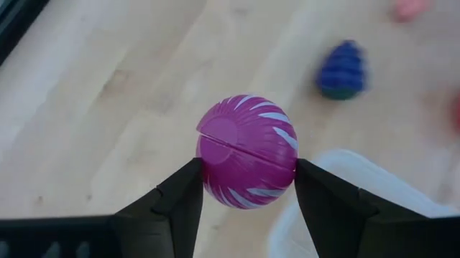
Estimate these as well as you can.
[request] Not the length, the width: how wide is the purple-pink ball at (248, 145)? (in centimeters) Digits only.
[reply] 4.3
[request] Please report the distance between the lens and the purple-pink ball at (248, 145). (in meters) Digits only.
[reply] 0.097
